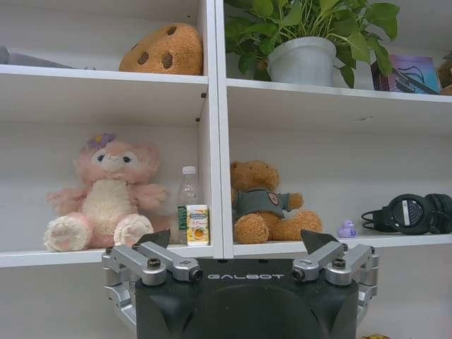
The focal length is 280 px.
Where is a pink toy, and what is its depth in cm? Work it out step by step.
Pixel: (99, 218)
Opposite edges: (47, 195), (159, 185)
Size in pixels = √((159 - 47)² + (195 - 185)²) = 112 px
Real size ≈ 23.1 cm
Distance from the camera = focal length · real size / size in pixels = 280 · 23.1 / 112 = 57.8 cm
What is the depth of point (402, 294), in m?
0.819
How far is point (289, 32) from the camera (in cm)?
64.8
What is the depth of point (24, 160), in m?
0.697
